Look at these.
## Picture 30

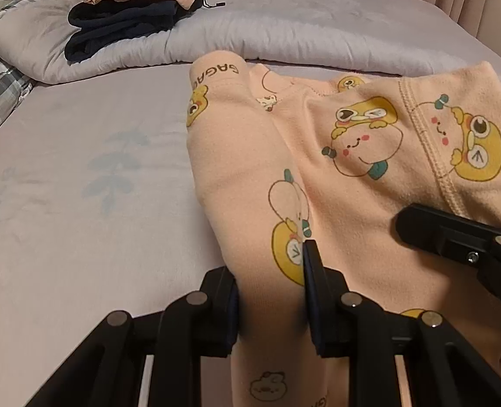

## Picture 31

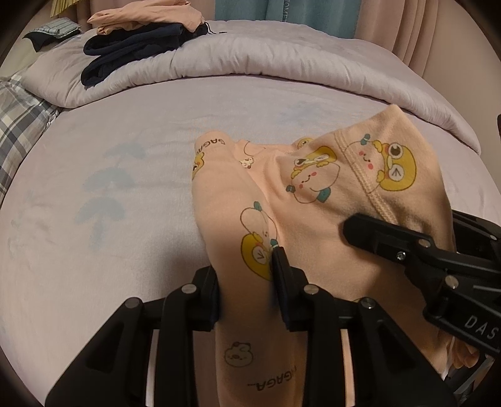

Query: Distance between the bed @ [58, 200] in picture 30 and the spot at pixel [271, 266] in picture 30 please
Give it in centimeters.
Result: roughly 28.4 centimeters
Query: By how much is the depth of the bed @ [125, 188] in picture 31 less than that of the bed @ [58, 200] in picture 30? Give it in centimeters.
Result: 9.9 centimeters
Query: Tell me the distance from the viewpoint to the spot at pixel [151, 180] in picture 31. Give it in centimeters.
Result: roughly 16.3 centimeters
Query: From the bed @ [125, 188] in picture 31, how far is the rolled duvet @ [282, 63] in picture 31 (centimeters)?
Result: roughly 32.5 centimeters
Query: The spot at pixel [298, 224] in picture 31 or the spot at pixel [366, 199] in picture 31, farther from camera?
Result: the spot at pixel [298, 224] in picture 31
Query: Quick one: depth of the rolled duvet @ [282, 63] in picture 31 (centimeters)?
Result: roughly 28.4 centimeters
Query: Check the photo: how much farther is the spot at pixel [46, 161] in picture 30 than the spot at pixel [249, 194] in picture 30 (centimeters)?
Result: roughly 19.3 centimeters
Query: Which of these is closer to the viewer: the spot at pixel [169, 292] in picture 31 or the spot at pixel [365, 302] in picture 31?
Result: the spot at pixel [365, 302] in picture 31
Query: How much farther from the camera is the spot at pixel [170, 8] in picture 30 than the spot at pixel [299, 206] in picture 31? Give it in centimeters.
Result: 26.2 centimeters
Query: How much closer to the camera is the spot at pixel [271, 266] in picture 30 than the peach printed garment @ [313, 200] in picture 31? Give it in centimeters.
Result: 2.3 centimeters
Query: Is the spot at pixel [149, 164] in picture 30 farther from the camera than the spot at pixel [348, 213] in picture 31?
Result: yes
